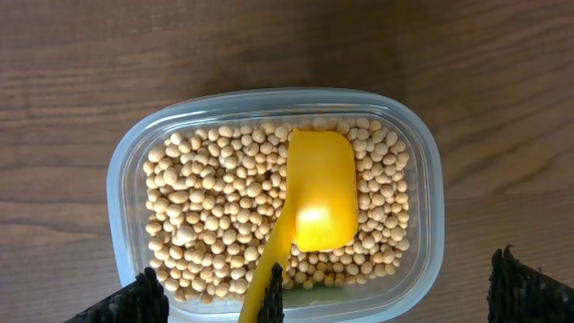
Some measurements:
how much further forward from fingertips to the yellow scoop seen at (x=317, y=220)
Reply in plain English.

Along where the gripper points, the separation between its tips and the yellow scoop seen at (x=317, y=220) is 5.7 centimetres.

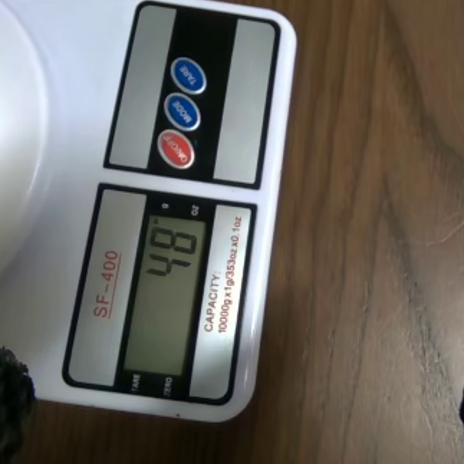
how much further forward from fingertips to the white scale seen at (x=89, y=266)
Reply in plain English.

Along where the gripper points, the separation between its tips and the white scale seen at (x=89, y=266) is 6.4 centimetres.

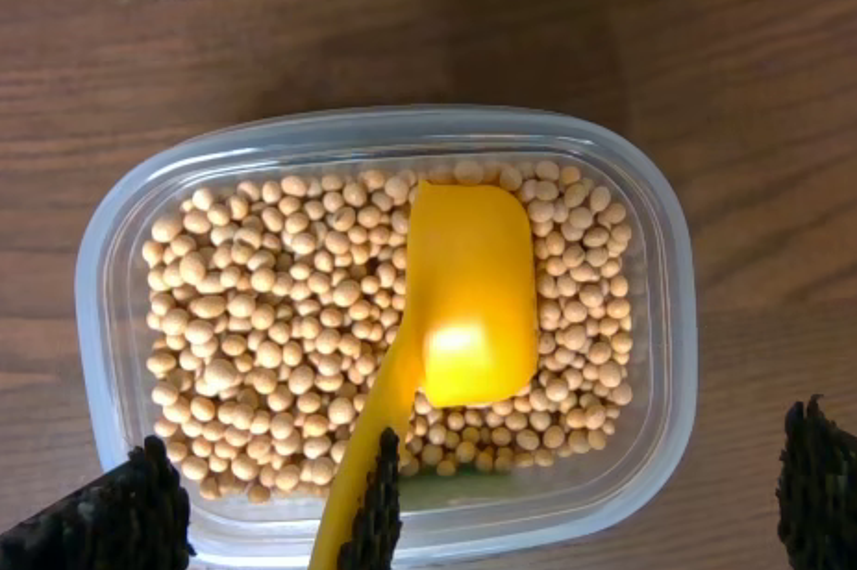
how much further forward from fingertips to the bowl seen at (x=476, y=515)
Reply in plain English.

Along where the gripper points, the separation between its tips and the bowl seen at (x=476, y=515) is 5.2 centimetres.

